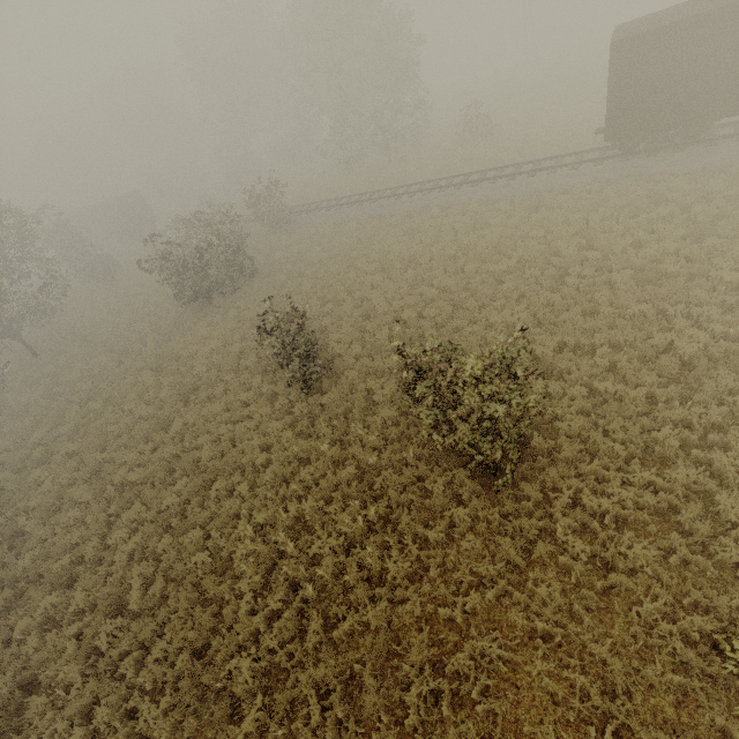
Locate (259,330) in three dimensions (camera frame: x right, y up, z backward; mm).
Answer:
(-3544, 1243, -11875)

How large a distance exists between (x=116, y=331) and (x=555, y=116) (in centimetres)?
3500

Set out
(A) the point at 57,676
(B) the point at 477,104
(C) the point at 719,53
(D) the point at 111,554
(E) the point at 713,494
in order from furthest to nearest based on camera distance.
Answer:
(B) the point at 477,104
(C) the point at 719,53
(D) the point at 111,554
(A) the point at 57,676
(E) the point at 713,494

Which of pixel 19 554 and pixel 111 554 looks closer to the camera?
pixel 111 554

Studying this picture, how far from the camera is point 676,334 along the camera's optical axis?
9.38 m

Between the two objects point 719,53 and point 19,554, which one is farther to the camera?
point 719,53

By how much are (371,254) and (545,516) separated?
50.8 ft

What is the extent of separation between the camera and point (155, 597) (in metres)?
9.16

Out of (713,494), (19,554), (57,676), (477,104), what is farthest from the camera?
(477,104)

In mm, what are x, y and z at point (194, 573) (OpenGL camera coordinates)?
(-4298, -5007, -9078)

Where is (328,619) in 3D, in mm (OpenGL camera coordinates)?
(-862, -5257, -7770)

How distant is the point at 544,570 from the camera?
7145 millimetres

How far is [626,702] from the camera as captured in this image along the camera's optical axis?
214 inches

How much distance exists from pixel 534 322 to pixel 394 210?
15.3 m

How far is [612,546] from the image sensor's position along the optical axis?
6621 millimetres

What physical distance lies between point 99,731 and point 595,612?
10.1 meters

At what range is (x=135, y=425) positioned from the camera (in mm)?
15625

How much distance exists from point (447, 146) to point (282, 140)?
91.9ft

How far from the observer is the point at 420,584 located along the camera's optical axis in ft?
25.2

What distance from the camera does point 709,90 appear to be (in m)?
14.6

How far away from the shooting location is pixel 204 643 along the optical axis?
823 cm

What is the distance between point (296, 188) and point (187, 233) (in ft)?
47.6

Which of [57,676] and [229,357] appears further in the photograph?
[229,357]
